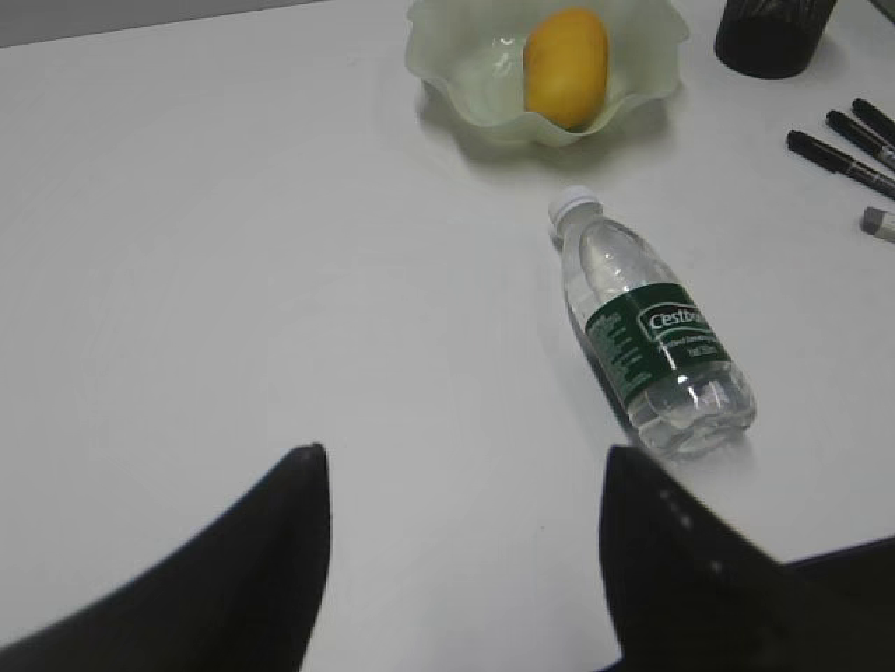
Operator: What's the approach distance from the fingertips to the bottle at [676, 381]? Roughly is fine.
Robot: 20 centimeters more.
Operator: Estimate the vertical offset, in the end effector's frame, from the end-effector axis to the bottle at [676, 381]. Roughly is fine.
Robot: It's 8 centimeters down.
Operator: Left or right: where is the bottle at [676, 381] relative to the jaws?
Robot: Right, no doubt.
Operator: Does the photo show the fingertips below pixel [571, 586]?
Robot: No.
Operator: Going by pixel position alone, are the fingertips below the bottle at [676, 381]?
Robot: Yes.
